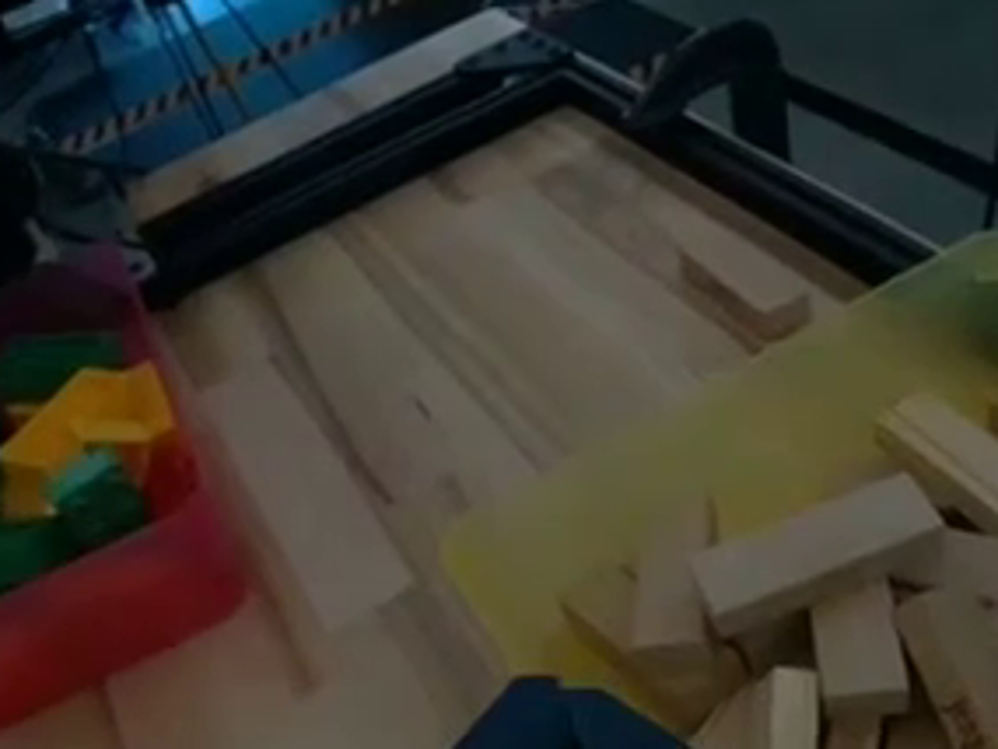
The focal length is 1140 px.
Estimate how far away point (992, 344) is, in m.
0.445
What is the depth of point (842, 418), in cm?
44.0
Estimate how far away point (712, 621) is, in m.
0.356
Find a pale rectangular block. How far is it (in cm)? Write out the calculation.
Location: (838, 544)
Opposite edges: (706, 599), (933, 508)
Size in pixels = sqrt((933 - 706)**2 + (599 - 508)**2) = 245 px
Actual size ~ 7.5 cm
Depth = focal length * actual size / size in pixels = 1140 * 7.5 / 245 = 34.9 cm
